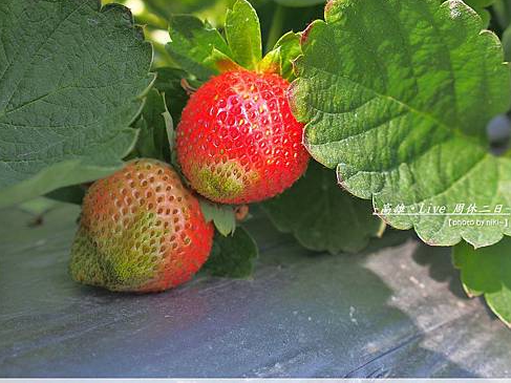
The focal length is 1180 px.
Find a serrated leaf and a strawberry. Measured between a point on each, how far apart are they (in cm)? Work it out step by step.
Serrated leaf: at (409, 110), depth ≈ 28.4 cm
Strawberry: at (140, 231), depth ≈ 26.7 cm
Difference in the image plane ≈ 7.0 cm
Depth difference = 28.4 - 26.7 = 1.7 cm
Total distance = √(difference in the image plane² + depth difference²) = √(7.0² + 1.7²) = 7.2 cm
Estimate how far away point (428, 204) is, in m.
0.280
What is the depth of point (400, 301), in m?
0.302
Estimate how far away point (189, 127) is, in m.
0.273
